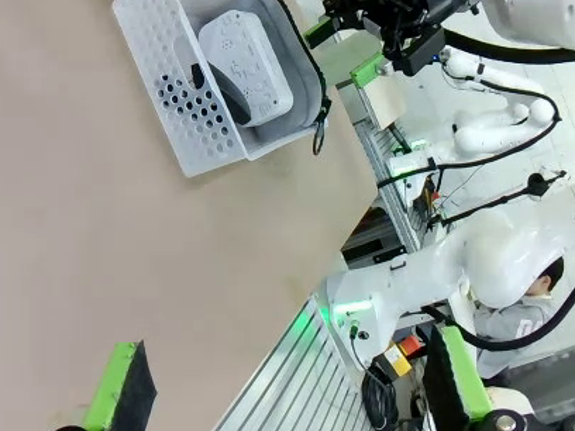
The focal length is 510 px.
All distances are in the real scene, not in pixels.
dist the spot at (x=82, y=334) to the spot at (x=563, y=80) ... 355.6 centimetres.
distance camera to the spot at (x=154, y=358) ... 36.8 centimetres.
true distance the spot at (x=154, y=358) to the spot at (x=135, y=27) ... 30.6 centimetres.
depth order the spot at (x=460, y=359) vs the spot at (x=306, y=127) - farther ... The spot at (x=306, y=127).
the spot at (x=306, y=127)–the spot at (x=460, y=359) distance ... 52.9 centimetres.
